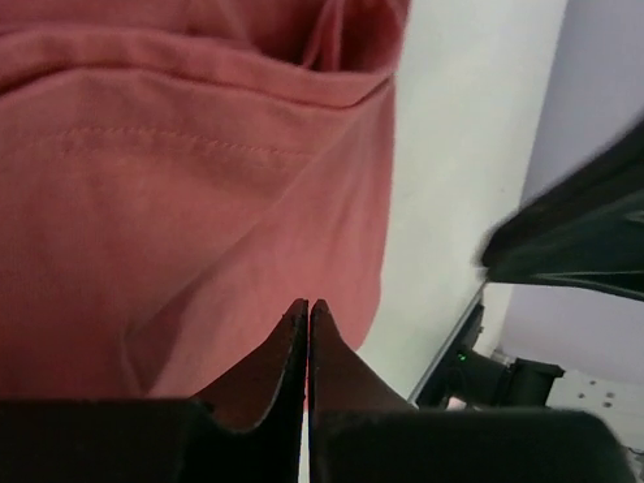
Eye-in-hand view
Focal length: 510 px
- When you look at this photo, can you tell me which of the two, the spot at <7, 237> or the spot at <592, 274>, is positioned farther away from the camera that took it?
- The spot at <592, 274>.
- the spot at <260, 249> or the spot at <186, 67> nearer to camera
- The spot at <186, 67>.
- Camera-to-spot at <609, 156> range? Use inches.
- 4.8 in.
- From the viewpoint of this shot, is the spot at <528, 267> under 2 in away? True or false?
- False.
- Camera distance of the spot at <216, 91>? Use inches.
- 4.7 in.
